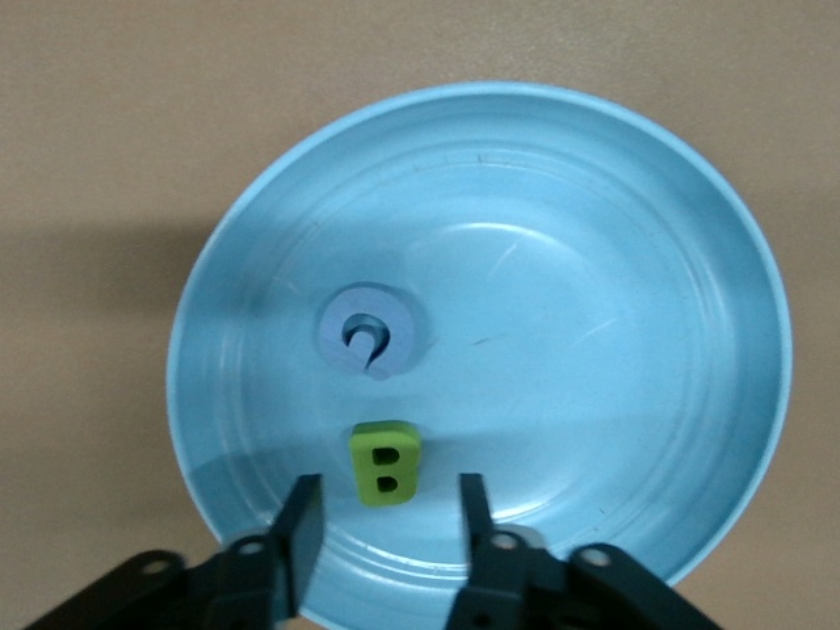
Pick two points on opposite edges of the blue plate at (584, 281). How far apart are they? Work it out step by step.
Actual size ≈ 18.9 cm
Edge pixels: (170, 411), (783, 289)
Size in the image = sqrt((783 - 170)^2 + (411 - 289)^2) = 625 px
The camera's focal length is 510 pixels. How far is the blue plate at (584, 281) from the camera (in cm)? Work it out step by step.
Distance from the camera = focal length * actual size / size in the image = 510 * 18.9 / 625 = 15.4 cm
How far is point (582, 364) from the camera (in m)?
0.179
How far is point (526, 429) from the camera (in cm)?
18.5
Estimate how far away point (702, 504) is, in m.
0.180
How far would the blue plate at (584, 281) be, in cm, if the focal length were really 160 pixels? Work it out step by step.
Distance from the camera = focal length * actual size / size in the image = 160 * 18.9 / 625 = 4.8 cm
